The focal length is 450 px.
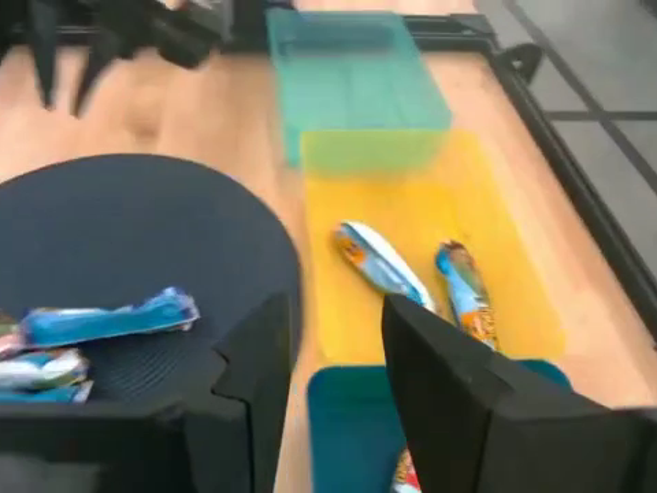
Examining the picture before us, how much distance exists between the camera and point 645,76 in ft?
8.156

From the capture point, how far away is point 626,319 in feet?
1.453

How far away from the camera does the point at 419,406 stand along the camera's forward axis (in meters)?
0.084

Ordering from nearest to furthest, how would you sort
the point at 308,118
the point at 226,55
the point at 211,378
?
the point at 211,378 < the point at 308,118 < the point at 226,55

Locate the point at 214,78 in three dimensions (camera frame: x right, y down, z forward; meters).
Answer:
(-0.161, -0.236, 0.610)

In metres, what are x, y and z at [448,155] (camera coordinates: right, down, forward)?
(0.131, -0.101, 0.499)

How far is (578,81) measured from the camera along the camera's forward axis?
2.390m

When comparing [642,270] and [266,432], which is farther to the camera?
[642,270]

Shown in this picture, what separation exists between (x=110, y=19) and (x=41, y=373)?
254mm

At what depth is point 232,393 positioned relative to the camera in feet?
0.197

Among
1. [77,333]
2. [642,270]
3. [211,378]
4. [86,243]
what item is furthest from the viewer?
[642,270]

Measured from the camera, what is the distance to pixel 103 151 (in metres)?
0.500

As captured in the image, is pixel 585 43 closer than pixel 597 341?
No

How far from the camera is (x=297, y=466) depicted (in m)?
0.325

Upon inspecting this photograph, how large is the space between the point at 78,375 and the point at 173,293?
0.095m

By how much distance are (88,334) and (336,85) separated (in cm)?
45.9

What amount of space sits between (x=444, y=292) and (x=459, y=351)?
37.3cm

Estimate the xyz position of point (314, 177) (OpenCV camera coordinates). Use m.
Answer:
(-0.017, -0.078, 0.503)

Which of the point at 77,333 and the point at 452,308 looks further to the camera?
the point at 452,308

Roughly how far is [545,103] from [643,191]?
62.1cm

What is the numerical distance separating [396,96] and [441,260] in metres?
0.292

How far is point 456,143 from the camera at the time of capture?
0.485 metres

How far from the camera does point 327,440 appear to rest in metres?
0.337
